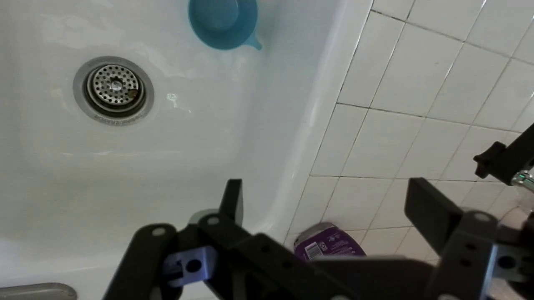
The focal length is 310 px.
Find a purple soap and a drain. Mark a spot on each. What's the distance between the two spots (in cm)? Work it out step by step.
Purple soap: at (323, 241), depth ~ 47.7 cm
Drain: at (114, 90), depth ~ 48.6 cm
Difference across the image ~ 40.8 cm
Depth difference = 48.6 - 47.7 = 0.9 cm
Distance = sqrt(difference across the image**2 + depth difference**2) = sqrt(40.8**2 + 0.9**2) = 40.8 cm
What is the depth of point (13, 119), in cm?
42.0
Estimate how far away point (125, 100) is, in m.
0.50
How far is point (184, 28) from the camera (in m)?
0.46
